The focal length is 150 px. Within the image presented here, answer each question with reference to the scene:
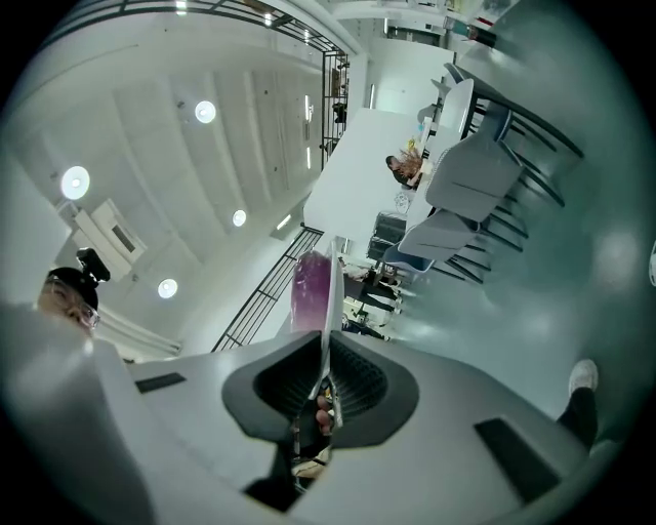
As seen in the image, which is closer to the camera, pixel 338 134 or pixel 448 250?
pixel 448 250

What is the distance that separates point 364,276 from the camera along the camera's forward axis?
12.379 feet

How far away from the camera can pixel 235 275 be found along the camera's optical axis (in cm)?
491.9

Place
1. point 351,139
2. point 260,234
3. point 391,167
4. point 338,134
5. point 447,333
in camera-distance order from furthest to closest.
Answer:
point 260,234
point 338,134
point 351,139
point 391,167
point 447,333

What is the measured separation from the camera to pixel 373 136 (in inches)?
117.66

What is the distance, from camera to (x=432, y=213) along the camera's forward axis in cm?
80.9

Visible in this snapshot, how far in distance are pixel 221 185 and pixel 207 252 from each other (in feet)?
8.492

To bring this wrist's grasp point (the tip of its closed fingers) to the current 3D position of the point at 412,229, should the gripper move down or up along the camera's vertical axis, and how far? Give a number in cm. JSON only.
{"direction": "up", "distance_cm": 22.6}

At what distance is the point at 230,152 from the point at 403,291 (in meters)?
7.082

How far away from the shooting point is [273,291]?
4631 mm

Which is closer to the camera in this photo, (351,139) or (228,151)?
(351,139)

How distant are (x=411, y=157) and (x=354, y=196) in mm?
3688

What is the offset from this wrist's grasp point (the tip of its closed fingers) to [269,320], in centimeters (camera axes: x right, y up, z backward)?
(-162.0, -166.6, -396.8)

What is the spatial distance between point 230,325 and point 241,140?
20.800ft

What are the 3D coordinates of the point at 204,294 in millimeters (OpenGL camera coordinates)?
(-4115, -1184, -4373)

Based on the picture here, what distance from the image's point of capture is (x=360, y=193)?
4.230m

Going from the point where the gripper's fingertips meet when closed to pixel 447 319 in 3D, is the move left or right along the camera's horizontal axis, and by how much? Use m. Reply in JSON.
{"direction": "right", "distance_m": 1.317}

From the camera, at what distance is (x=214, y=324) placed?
3.859 metres

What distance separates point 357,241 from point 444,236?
4890mm

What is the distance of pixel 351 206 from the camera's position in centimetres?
470.8

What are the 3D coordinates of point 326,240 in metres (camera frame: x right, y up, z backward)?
(-0.006, 0.738, -5.883)

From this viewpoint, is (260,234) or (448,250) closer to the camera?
(448,250)

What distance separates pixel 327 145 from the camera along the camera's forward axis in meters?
5.050

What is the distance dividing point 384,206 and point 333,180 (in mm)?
1681

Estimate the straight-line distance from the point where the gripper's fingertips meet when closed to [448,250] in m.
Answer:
1.126

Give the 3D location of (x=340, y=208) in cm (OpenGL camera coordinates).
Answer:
(46.8, 168.2, -494.7)

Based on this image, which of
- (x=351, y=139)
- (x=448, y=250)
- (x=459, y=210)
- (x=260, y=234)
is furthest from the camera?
(x=260, y=234)
